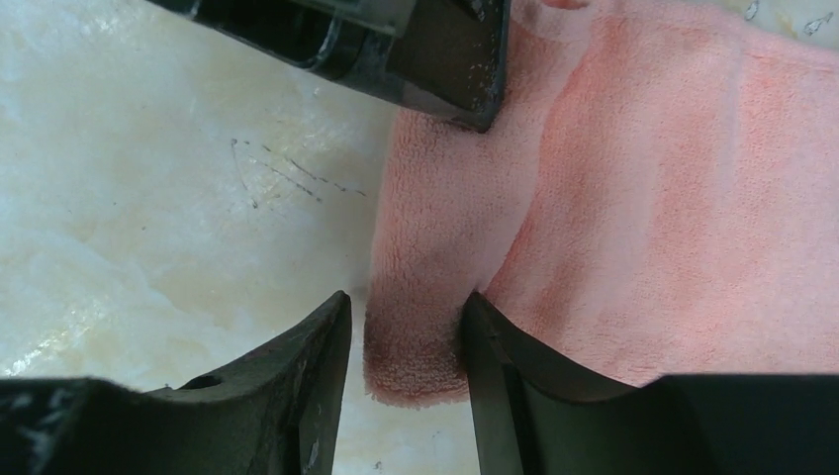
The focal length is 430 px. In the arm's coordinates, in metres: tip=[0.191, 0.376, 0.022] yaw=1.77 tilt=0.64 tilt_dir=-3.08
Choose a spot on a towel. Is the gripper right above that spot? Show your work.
Towel: pixel (630, 215)
Where the gripper would land: (408, 299)
Offset right in the image: about 0.075 m
Offset up in the image: about 0.031 m
Image right, in the arm's axes = (cos(yaw), sin(yaw)) = (cos(1.77), sin(1.77)) = (-0.198, 0.980)
Image up, in the arm's axes = (-sin(yaw), cos(yaw)) = (-0.980, -0.198)
Move = offset right * image right + offset up * image up = 0.075 * (-0.198, 0.980) + 0.031 * (-0.980, -0.198) = (-0.045, 0.067) m
New position = tip + move = (0.191, 0.376) + (-0.045, 0.067) = (0.146, 0.443) m
Distance to move = sqrt((-0.045)^2 + 0.067^2) = 0.081 m
Lined up (within 0.02 m)? 0.081 >= 0.02, so no
